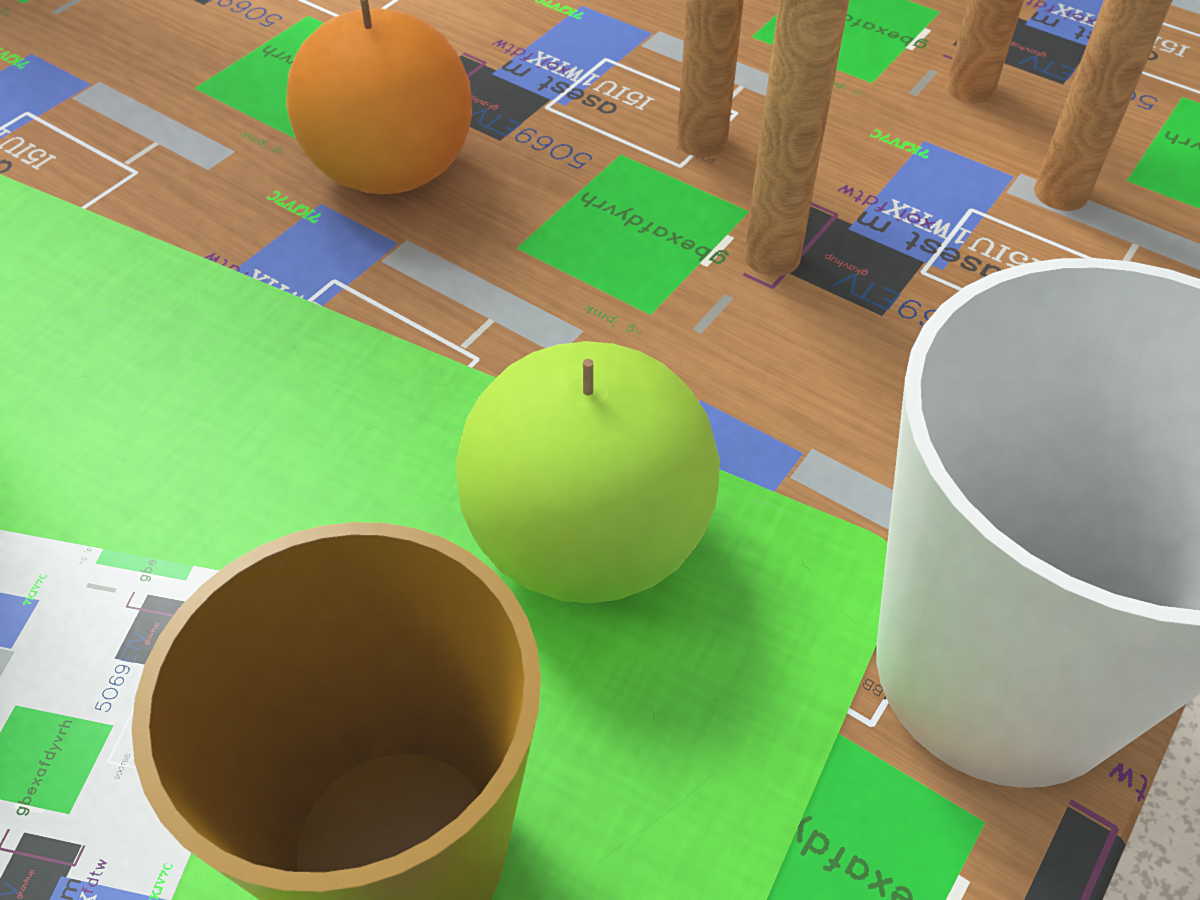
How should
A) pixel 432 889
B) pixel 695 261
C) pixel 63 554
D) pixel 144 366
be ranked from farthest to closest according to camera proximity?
pixel 695 261 > pixel 144 366 > pixel 63 554 > pixel 432 889

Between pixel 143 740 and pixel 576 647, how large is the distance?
128 mm

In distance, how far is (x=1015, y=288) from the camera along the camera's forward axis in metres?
0.25

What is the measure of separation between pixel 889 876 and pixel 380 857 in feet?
0.39

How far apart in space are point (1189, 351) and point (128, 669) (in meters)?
0.27

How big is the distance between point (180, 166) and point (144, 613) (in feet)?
0.63

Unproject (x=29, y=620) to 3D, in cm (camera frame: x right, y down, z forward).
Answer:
(-15.1, 4.5, 31.3)

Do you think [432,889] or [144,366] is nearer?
[432,889]

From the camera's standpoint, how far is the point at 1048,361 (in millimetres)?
272

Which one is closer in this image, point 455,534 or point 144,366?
point 455,534

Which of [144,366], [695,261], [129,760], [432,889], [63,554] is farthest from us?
[695,261]

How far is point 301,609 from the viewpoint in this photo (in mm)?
242

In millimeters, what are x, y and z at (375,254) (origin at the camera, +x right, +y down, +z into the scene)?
(-77, -67, 404)

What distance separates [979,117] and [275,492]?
0.30 m

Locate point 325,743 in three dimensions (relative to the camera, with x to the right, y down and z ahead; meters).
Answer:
(-0.063, 0.068, 0.272)

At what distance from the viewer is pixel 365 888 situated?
192 millimetres

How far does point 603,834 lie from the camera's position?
27.8 cm

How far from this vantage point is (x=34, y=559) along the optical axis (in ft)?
1.06

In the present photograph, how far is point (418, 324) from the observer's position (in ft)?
1.26

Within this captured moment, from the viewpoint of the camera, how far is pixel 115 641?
1.014 ft

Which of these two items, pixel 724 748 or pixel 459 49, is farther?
pixel 459 49

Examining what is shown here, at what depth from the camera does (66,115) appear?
0.45 m

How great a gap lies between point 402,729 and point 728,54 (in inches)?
10.09
